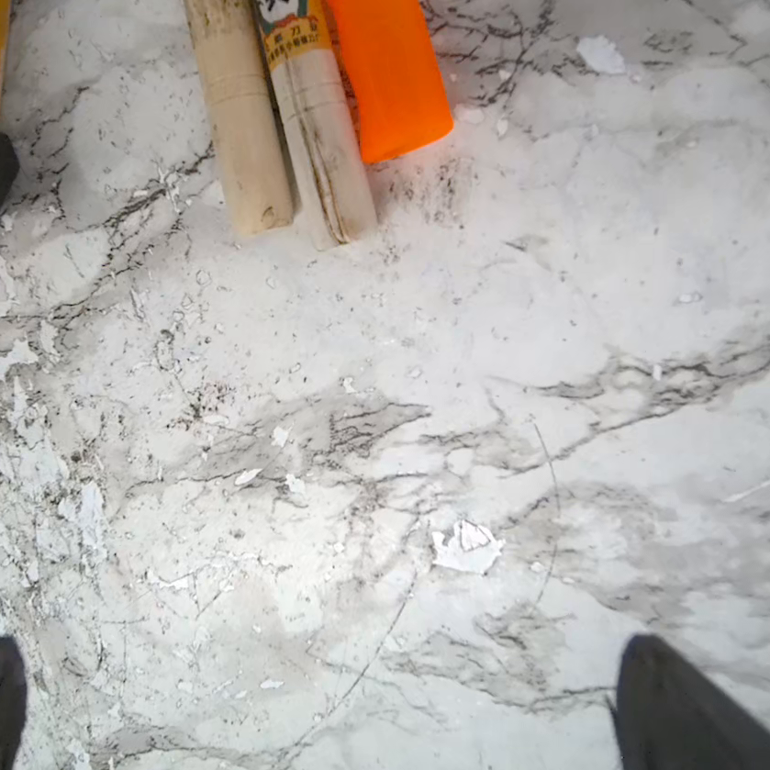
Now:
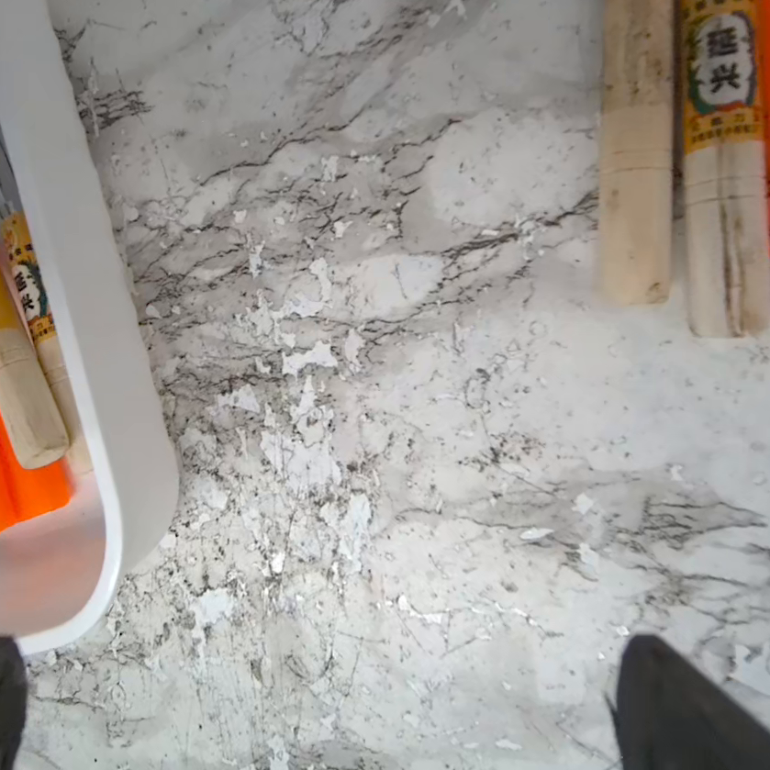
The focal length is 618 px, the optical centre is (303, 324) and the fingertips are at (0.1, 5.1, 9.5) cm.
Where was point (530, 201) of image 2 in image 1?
[168, 154]
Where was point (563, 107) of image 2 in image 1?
[175, 53]
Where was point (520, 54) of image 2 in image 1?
[126, 8]
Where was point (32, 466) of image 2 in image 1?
out of view
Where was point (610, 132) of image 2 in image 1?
[199, 69]
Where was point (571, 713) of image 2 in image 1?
[316, 638]
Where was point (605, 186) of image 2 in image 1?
[212, 123]
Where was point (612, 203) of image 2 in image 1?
[216, 138]
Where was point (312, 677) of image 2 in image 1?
[90, 673]
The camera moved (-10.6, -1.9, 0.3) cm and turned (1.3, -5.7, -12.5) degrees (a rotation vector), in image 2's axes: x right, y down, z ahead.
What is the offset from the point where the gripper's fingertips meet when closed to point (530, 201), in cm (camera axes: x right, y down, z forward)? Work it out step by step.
Match in image 1: (168, 154)
Lens distortion: small
Without the rotation = (168, 154) rotated by (-1.3, 5.7, 12.5) degrees = (269, 153)
Disparity in x = 269 - 530 = -261 px
Pixels from centre = 269 - 303 = -34 px
Depth = (focal length × move right - pixels from centre × move ahead) / disparity = (618 × (-10.6) - (-34) × 0.3) / (-261) = (-6550.8 - (-10.2)) / (-261) = -6540.6 / (-261) = 25.1 cm
Right of the camera ≈ 9.2 cm
Down from the camera ≈ -4.6 cm
Offset = (right, down, depth) - fingertips = (9.2, -4.6, 25.1) - (0.1, 5.1, 9.5) = (9.1, -9.7, 15.6) cm
Between the fingers? no
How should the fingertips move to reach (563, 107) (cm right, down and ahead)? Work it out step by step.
Match in image 1: (175, 53)
Lens distortion: small
Without the rotation = (175, 53) rotated by (-1.3, 5.7, 12.5) degrees = (297, 58)
Disparity in x = 297 - 563 = -266 px
Pixels from centre = 297 - 303 = -6 px
Depth = (focal length × move right - pixels from centre × move ahead) / disparity = (618 × (-10.6) - (-6) × 0.3) / (-266) = (-6550.8 - (-1.8)) / (-266) = -6549 / (-266) = 24.6 cm
Right of the camera ≈ 10.4 cm
Down from the camera ≈ -8.0 cm
Offset = (right, down, depth) - fingertips = (10.4, -8.0, 24.6) - (0.1, 5.1, 9.5) = (10.3, -13.1, 15.1) cm
Between the fingers? no
